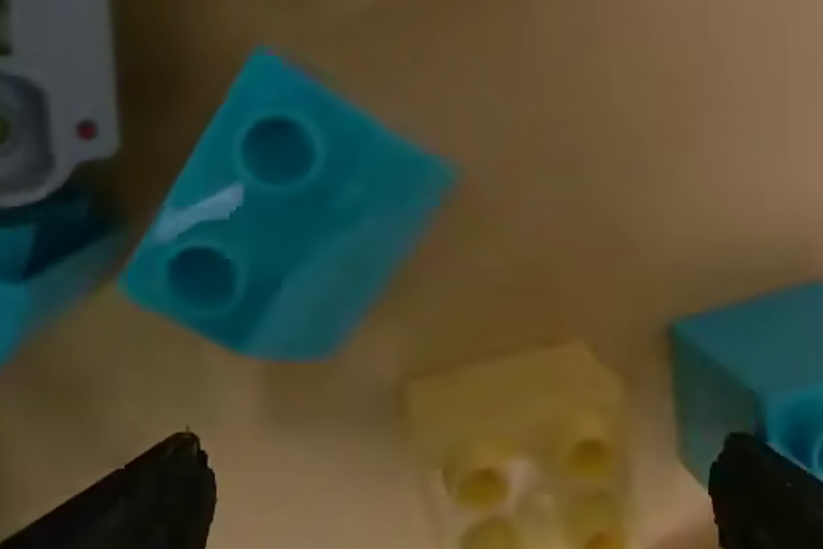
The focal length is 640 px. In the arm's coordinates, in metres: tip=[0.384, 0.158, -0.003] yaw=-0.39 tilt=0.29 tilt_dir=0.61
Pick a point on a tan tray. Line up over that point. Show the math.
Tan tray: at (620, 86)
Where the gripper would land: (453, 459)
Error right in the image ≈ 0.030 m
Error up in the image ≈ 0.056 m
Image right, in the arm's axes = (cos(yaw), sin(yaw)) = (cos(-0.39), sin(-0.39)) = (0.925, -0.380)
Image up, in the arm's axes = (-sin(yaw), cos(yaw)) = (0.380, 0.925)
Move = error right × image right + error up × image up = 0.030 × (0.925, -0.380) + 0.056 × (0.380, 0.925) = (0.049, 0.040) m
Target = tip + move = (0.384, 0.158) + (0.049, 0.040) = (0.433, 0.198) m
Distance to move = √(0.049² + 0.040²) = 0.063 m
Lined up to begin with (within 0.02 m)? 0.063 ≥ 0.02, so no
